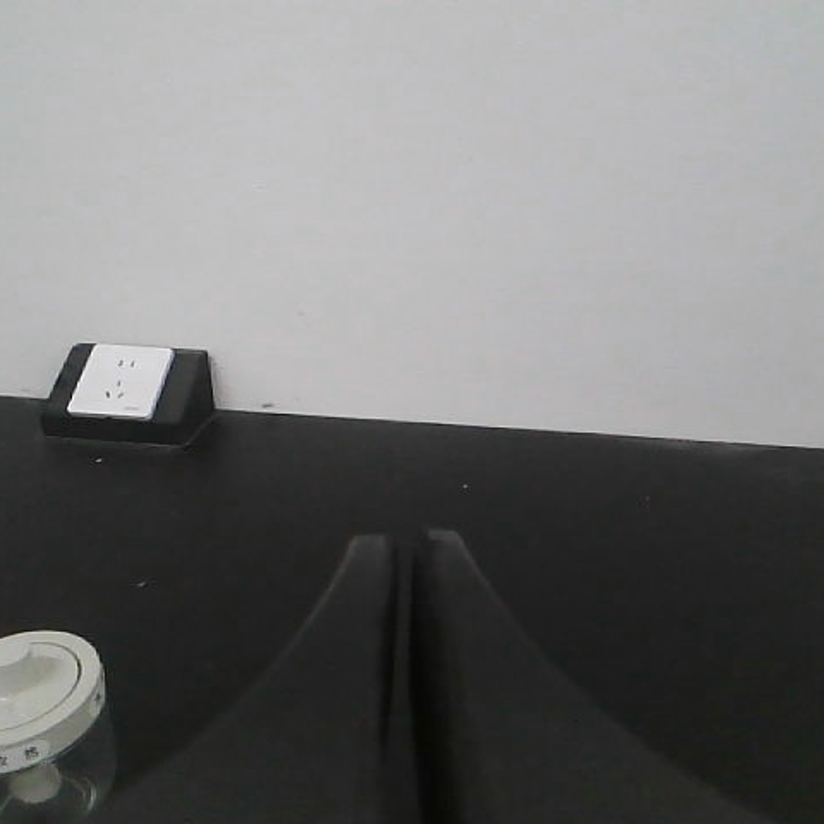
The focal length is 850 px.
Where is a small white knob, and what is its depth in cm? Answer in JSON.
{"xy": [9, 660], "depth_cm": 40.5}
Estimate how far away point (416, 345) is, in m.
0.860
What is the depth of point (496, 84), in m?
0.740
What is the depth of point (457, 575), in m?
0.105
